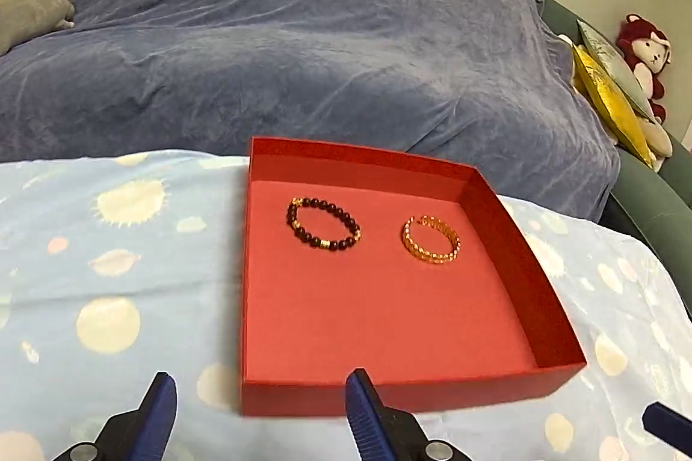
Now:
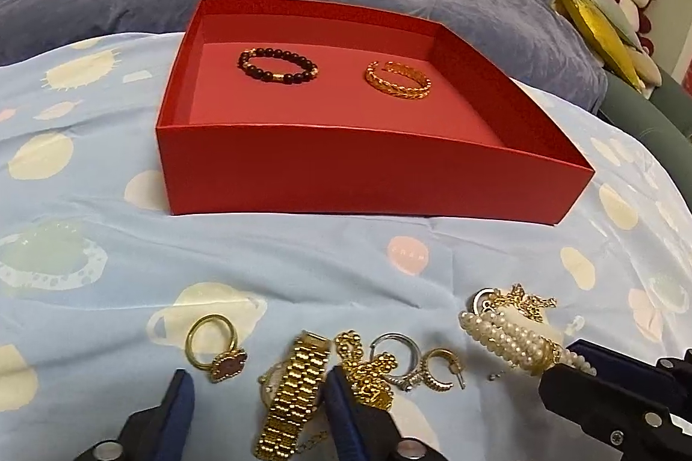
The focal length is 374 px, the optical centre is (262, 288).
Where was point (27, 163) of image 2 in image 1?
[95, 329]
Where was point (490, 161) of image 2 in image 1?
[498, 382]
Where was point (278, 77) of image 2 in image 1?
[325, 244]
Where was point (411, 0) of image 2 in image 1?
[440, 91]
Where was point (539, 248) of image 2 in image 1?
[527, 422]
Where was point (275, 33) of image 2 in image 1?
[319, 176]
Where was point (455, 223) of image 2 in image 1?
[461, 415]
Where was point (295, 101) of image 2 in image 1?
[340, 281]
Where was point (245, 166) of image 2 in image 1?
[307, 401]
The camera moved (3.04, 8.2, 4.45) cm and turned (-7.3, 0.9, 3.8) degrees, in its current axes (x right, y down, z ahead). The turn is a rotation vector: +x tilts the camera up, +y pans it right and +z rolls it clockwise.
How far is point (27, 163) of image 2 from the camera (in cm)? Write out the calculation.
Same point in image 1: (95, 329)
Lens distortion: too large to triangulate
Depth by eye ≈ 18.7 cm
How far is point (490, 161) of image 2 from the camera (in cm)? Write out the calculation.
Same point in image 1: (498, 382)
Lens distortion: too large to triangulate
Depth by eye ≈ 14.5 cm
